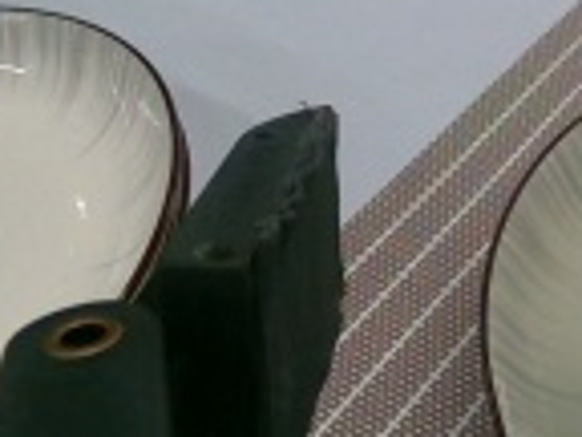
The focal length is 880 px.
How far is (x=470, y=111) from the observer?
0.27 meters

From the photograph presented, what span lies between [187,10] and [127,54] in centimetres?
9.2

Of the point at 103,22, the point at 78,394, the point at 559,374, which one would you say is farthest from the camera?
the point at 103,22

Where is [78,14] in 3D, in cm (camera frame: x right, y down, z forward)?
(-8.0, -7.9, 35.2)

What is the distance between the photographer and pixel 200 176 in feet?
0.90

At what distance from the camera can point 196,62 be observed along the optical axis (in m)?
0.32

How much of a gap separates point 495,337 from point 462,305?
0.146ft

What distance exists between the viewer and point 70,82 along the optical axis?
0.27m

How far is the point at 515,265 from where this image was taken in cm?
19.0

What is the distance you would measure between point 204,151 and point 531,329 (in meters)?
0.13

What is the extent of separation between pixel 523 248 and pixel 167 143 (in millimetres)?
91

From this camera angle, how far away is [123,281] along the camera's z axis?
22.0 cm

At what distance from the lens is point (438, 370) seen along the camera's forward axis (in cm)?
21.0

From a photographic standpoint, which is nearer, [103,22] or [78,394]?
[78,394]

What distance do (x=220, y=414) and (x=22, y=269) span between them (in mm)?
184

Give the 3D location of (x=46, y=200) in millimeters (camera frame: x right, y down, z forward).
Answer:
(-65, -6, 260)

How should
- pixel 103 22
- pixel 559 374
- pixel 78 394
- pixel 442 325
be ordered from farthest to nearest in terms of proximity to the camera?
pixel 103 22, pixel 442 325, pixel 559 374, pixel 78 394

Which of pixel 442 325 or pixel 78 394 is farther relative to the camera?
pixel 442 325

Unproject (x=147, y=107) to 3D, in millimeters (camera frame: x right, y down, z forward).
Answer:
(-37, -30, 245)

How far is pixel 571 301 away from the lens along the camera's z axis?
0.638 feet

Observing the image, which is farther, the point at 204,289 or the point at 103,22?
the point at 103,22

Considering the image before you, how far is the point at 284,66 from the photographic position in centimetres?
30.5

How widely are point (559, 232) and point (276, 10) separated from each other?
0.549 feet
